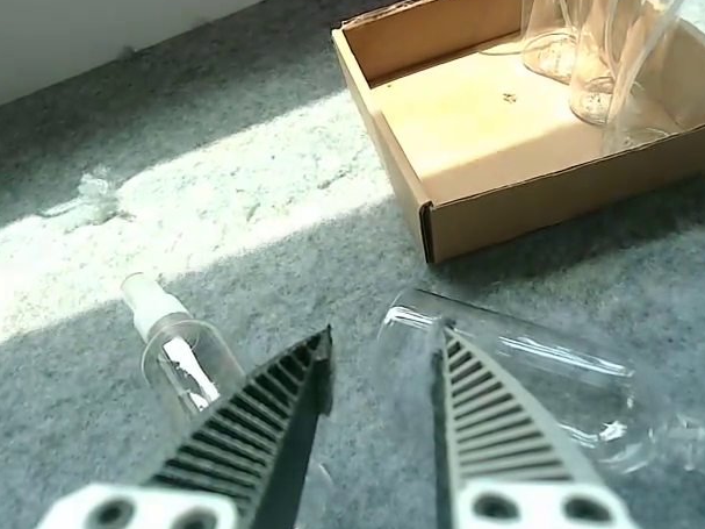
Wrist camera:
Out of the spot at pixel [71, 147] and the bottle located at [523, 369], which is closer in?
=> The bottle located at [523, 369], by the look of it.
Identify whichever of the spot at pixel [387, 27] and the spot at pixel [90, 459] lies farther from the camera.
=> The spot at pixel [387, 27] sits farther back.
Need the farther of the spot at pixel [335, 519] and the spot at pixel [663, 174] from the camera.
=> Probably the spot at pixel [663, 174].
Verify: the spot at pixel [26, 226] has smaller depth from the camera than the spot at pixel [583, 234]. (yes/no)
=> no
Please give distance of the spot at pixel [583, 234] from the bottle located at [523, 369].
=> They're about 7.3 cm apart.
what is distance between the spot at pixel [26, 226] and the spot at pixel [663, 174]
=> I'd say 35.0 cm.
